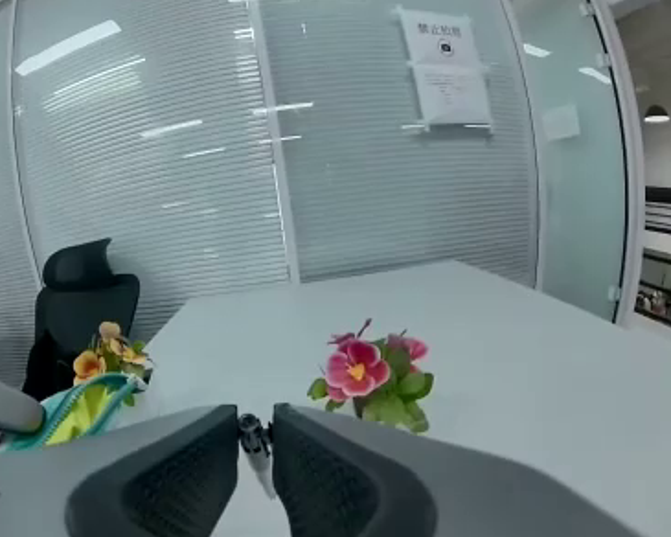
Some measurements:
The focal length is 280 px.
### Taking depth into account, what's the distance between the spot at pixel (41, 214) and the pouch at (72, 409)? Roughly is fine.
My estimate is 46 in.

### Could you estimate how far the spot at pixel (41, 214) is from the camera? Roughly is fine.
The spot at pixel (41, 214) sits about 27 in away.

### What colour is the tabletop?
The tabletop is white.

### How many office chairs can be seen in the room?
There is one office chair.

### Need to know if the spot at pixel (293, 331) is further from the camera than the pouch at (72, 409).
yes

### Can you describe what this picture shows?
A gripper holds a slim object over a white table with pink and orange flowers and a teal-edged pouch, while a black office chair and glass walls with blinds stand behind it.

